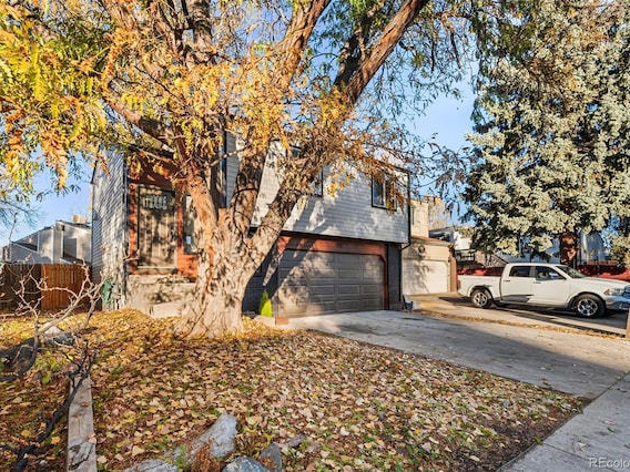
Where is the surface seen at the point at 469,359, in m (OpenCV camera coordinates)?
(2.65, 2.12, 6.64)

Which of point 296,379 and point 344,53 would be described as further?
point 344,53

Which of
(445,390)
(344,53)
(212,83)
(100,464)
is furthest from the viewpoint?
(344,53)

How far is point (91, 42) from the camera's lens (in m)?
4.74

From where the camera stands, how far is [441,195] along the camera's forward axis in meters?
6.12

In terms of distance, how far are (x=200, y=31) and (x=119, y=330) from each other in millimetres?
4857

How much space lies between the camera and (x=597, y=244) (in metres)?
23.0

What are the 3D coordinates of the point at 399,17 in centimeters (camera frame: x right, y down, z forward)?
(129, -334, 587)

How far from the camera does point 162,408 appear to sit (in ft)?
11.0

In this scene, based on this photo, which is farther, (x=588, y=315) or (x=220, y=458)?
(x=588, y=315)

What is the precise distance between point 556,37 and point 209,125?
772cm

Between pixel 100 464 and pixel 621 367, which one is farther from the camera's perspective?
pixel 621 367

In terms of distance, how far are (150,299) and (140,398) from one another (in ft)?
20.5

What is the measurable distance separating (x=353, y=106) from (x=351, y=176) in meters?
1.10

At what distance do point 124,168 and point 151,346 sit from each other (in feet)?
19.2

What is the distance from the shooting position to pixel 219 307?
233 inches

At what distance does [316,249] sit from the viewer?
1172 centimetres

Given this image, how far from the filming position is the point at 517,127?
54.0 feet

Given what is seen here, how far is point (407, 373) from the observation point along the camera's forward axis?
531 cm

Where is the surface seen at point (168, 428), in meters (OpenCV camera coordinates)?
(-1.19, 1.55, 3.06)

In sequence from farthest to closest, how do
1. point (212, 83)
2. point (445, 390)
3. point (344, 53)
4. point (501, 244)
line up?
point (501, 244), point (344, 53), point (445, 390), point (212, 83)

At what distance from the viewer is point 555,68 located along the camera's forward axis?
8.32 metres

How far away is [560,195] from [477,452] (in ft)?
49.3
